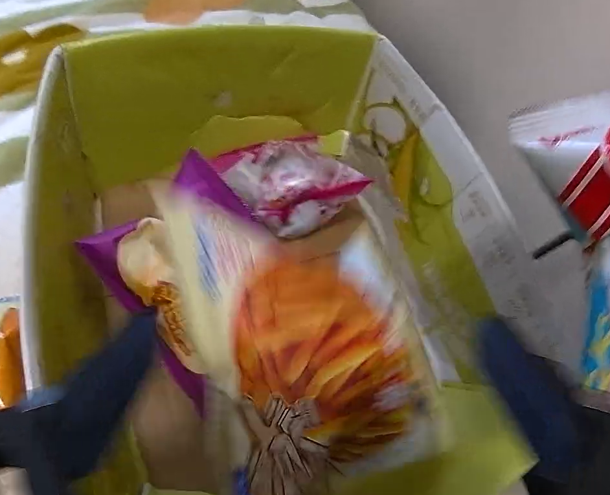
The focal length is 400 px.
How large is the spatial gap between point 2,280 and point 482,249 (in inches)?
13.19

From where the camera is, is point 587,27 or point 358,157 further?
point 587,27

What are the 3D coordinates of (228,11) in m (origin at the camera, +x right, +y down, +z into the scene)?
(-0.171, -0.505, 0.747)

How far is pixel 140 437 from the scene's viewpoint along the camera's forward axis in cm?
21.4

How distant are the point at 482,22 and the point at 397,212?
70.3 cm

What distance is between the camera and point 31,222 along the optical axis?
151 mm

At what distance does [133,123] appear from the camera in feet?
0.853

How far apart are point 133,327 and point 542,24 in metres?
0.834

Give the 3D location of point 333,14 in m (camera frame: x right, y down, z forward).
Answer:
(0.064, -0.556, 0.844)

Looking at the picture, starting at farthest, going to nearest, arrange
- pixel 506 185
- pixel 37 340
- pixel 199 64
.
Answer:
pixel 506 185
pixel 199 64
pixel 37 340

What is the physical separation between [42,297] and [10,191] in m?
0.428

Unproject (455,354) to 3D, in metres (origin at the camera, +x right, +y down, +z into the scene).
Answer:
(0.105, 0.077, 0.262)

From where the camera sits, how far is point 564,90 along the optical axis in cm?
59.1

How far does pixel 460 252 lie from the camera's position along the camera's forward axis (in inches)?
9.27

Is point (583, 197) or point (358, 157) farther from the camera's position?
point (358, 157)

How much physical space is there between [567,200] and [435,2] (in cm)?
91.8

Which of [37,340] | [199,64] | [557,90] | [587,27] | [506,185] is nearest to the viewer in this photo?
[37,340]

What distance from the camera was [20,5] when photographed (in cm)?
58.0

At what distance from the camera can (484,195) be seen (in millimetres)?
214

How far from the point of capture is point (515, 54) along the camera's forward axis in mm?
668

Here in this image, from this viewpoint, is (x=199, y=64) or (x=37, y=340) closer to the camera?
(x=37, y=340)

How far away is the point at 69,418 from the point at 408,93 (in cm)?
27.5

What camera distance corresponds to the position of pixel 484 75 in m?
0.754
